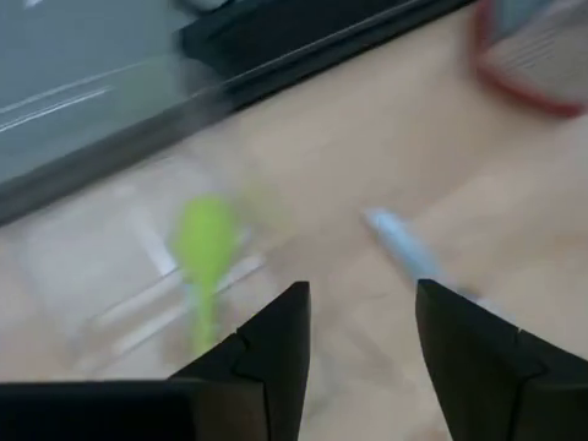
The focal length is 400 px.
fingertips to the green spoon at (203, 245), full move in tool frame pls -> 10 centimetres to the left, 6 centimetres down and 18 centimetres forward
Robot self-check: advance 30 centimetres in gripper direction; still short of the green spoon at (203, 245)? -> no
